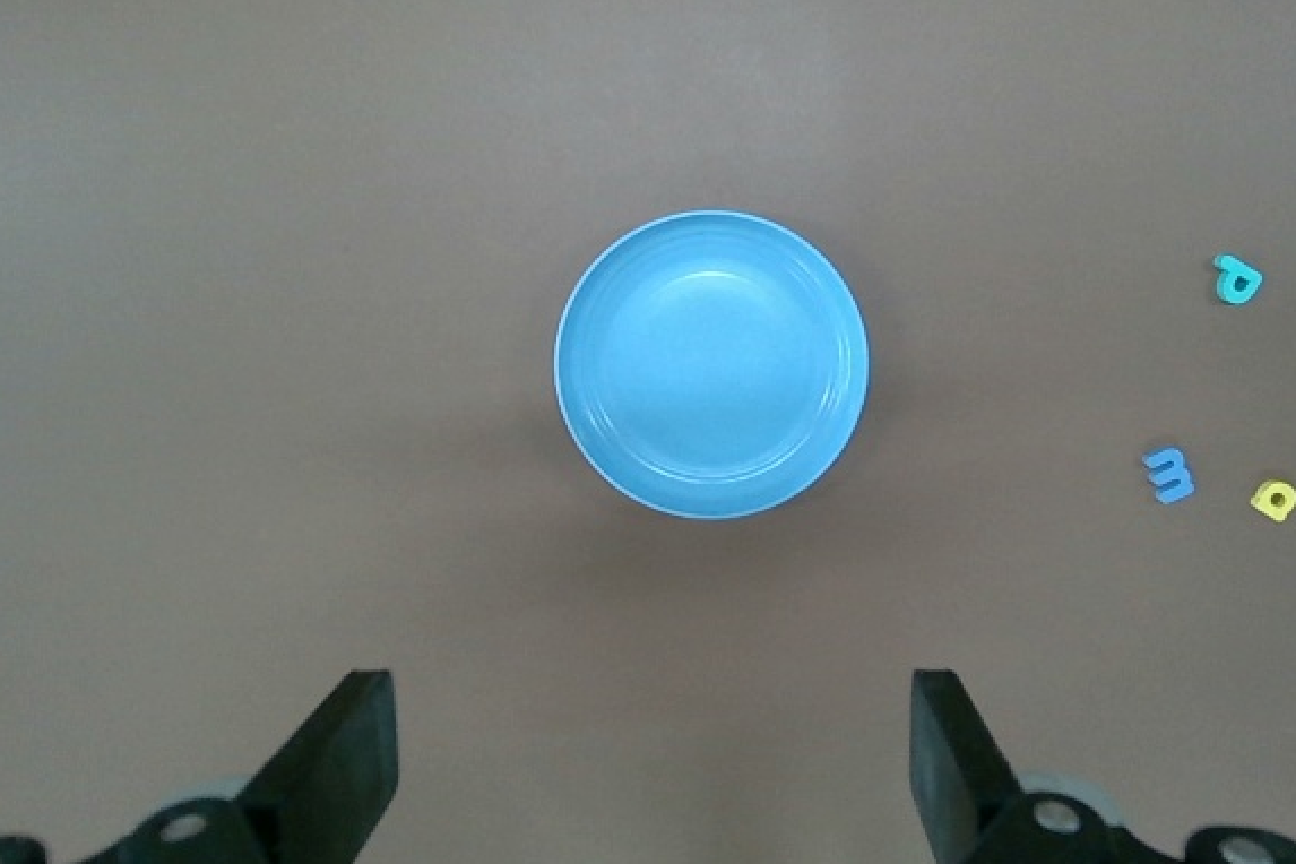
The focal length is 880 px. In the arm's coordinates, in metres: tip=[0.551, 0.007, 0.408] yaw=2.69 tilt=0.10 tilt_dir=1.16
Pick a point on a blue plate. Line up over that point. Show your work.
Blue plate: at (711, 360)
Going straight down, the gripper lands at: (692, 338)
Offset right in the picture ~ 0.012 m
Offset up in the picture ~ -0.014 m
Picture right, in the arm's axes = (cos(yaw), sin(yaw)) = (cos(2.69), sin(2.69)) = (-0.900, 0.436)
Picture up, in the arm's axes = (-sin(yaw), cos(yaw)) = (-0.436, -0.900)
Move = offset right * picture right + offset up * picture up = 0.012 * (-0.900, 0.436) + (-0.014) * (-0.436, -0.900) = (-0.005, 0.018) m
New position = tip + move = (0.551, 0.007) + (-0.005, 0.018) = (0.546, 0.025) m
Length of the move = sqrt((-0.005)**2 + 0.018**2) = 0.019 m
Already lined up (within 0.02 m)? 0.019 < 0.02, so yes
